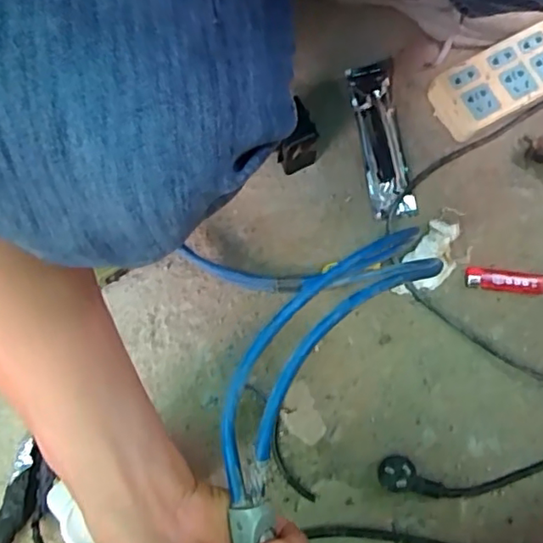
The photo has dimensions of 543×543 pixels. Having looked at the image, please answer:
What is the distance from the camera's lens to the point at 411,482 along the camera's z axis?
1.786 ft

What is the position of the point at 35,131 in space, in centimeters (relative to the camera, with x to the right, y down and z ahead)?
(-8.1, -4.8, 20.2)

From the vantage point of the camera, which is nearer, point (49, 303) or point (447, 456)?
point (49, 303)

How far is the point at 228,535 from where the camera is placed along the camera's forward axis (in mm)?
347

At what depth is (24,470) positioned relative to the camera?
1.781 ft

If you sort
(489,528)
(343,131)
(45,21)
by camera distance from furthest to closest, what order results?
(343,131)
(489,528)
(45,21)

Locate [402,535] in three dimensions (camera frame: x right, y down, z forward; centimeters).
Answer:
(12.6, 25.4, 55.8)

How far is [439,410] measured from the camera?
0.590m

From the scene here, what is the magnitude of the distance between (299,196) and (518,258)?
24.7cm

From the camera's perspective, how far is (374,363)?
600 mm

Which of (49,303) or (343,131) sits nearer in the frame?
(49,303)

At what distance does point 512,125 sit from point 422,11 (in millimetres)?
160

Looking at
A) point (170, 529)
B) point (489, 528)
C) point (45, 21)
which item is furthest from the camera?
point (489, 528)

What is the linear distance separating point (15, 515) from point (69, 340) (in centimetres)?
27.6

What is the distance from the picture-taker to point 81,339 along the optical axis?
358 millimetres

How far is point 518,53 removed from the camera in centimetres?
63.4

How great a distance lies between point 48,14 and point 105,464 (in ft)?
0.792

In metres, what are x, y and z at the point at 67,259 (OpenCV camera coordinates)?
(-0.086, -0.005, 0.247)

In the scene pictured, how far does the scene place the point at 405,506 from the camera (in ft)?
1.856

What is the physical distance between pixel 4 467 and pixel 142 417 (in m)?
0.285

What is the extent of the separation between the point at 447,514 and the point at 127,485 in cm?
36.2

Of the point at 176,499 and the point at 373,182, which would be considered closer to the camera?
the point at 176,499

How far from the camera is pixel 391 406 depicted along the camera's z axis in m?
0.587
